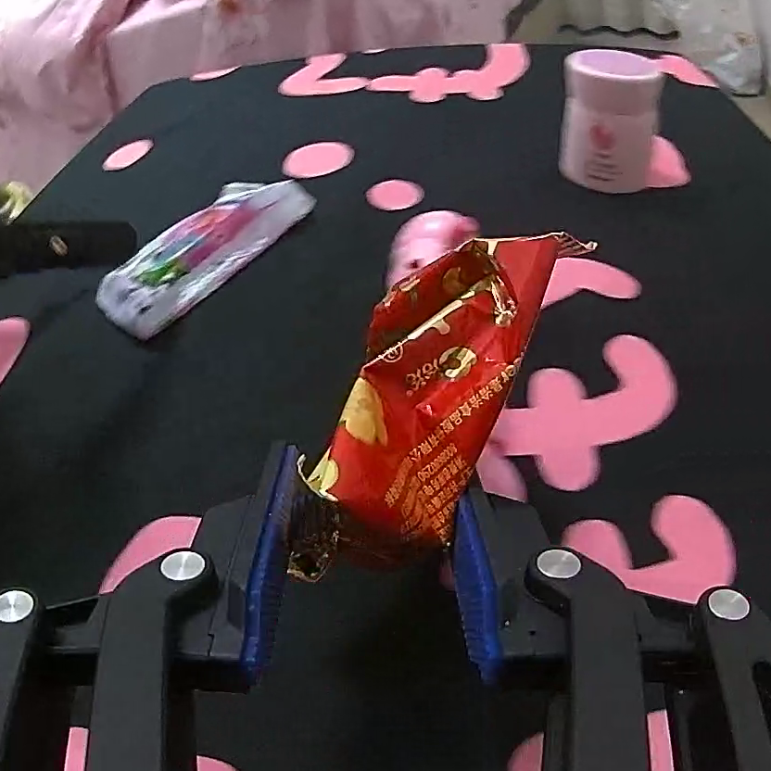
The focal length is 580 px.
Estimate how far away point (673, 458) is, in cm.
16.5
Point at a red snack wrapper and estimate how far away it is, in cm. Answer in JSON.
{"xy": [437, 398], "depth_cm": 9.7}
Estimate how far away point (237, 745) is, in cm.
11.8
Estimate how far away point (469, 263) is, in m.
0.107
